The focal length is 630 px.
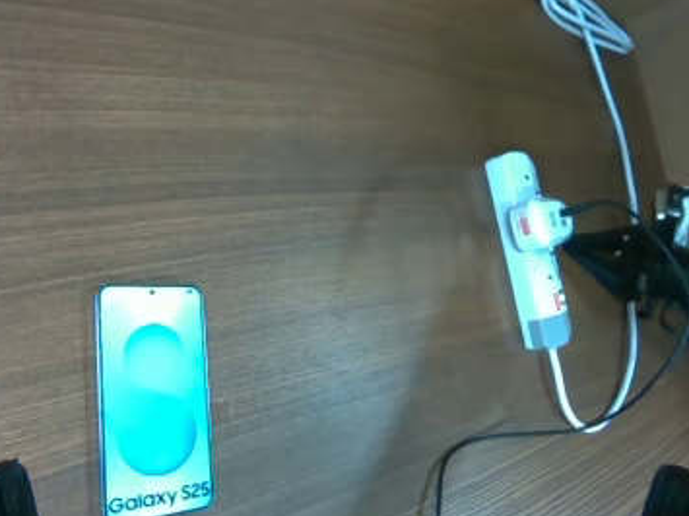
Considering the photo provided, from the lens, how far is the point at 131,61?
1.439ft

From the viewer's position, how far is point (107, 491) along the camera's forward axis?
1.201ft

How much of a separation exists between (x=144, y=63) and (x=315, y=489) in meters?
0.33

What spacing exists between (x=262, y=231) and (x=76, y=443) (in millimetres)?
193

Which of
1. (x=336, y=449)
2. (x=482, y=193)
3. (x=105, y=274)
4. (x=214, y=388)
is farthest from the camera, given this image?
(x=482, y=193)

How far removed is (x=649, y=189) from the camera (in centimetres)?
86.6

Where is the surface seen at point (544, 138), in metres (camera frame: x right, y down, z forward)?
(0.233, -0.139, 0.734)

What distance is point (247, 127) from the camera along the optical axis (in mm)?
485

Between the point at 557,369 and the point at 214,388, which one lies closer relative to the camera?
the point at 214,388

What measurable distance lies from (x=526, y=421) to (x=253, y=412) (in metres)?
0.30

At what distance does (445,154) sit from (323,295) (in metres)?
0.21

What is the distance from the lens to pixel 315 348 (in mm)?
482

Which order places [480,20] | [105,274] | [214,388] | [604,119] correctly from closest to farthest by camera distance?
[105,274], [214,388], [480,20], [604,119]

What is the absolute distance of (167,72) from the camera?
0.45 m

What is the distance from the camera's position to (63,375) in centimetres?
37.1

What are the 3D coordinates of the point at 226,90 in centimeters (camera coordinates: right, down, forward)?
(-9.0, -12.7, 48.1)

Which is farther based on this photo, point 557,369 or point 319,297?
point 557,369

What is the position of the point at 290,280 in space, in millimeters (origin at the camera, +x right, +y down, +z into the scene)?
(-41, 17, 480)

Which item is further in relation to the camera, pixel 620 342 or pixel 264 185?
pixel 620 342

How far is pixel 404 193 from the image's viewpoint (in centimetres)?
57.4

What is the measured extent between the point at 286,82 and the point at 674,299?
40.1 centimetres

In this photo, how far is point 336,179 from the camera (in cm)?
52.9

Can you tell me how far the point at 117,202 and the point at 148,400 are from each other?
129 mm
